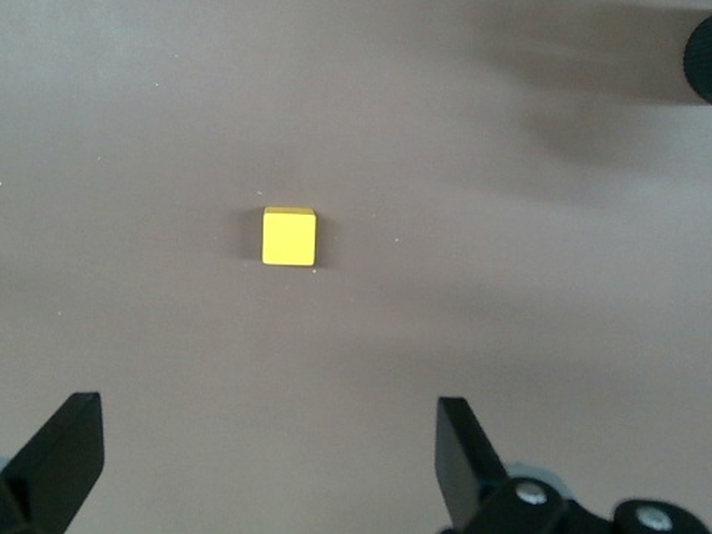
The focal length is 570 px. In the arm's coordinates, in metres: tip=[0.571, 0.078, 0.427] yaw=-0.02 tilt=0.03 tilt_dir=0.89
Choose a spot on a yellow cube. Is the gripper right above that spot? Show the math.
Yellow cube: pixel (287, 227)
Where the gripper would land: (291, 228)
Gap right in the picture ≈ -0.003 m
Gap up in the picture ≈ 0.002 m
Picture right, in the arm's axes = (cos(yaw), sin(yaw)) = (cos(-0.02), sin(-0.02)) = (1.000, -0.020)
Picture up, in the arm's axes = (-sin(yaw), cos(yaw)) = (0.020, 1.000)
Move = gap right × picture right + gap up × picture up = -0.003 × (1.000, -0.020) + 0.002 × (0.020, 1.000) = (-0.003, 0.002) m
Goal = tip + move = (0.571, 0.078) + (-0.003, 0.002) = (0.568, 0.080) m
Length of the move = √((-0.003)² + 0.002²) = 0.004 m
Lined up (within 0.02 m)? 0.004 < 0.02, so yes
